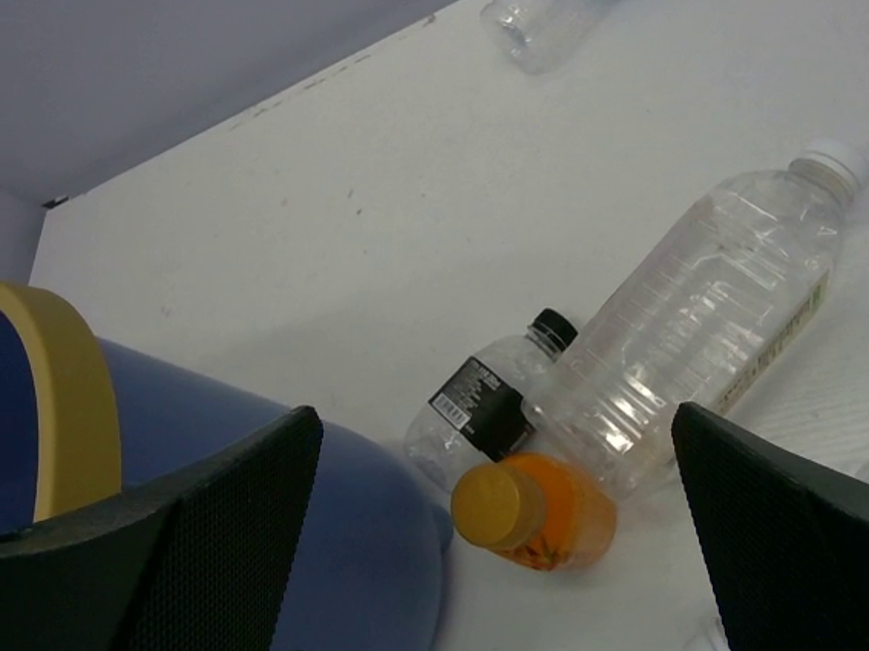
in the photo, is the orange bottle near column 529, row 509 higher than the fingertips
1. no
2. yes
1. no

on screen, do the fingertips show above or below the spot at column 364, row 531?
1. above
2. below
1. above

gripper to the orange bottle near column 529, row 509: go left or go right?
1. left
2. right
2. right

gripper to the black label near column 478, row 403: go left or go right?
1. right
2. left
2. left

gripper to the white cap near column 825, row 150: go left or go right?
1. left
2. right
2. right

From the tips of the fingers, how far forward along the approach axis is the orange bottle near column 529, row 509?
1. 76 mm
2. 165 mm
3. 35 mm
3. 35 mm

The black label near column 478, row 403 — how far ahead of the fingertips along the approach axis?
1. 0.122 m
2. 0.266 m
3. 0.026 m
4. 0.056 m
1. 0.122 m

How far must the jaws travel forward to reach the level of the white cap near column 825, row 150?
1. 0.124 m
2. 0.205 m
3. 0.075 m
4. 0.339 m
2. 0.205 m

